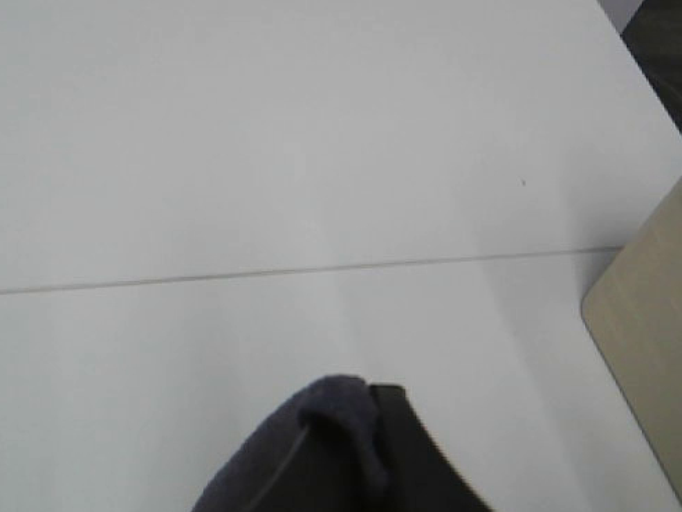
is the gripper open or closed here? I can't tell, as no gripper jaws are clearly visible.
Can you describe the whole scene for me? Most of the view is a plain white surface with a thin seam running across it. A dark, fabric-like shape pokes in from the bottom edge, and a flat-sided beige object sits at the right edge. The top right corner is dark.
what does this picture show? It shows a mostly bare white surface with a seam across it, a dark fabric-like shape at the bottom and part of a beige object on the right.
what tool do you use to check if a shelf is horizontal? A spirit level
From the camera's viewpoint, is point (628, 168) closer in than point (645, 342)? no
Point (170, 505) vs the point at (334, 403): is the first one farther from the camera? yes
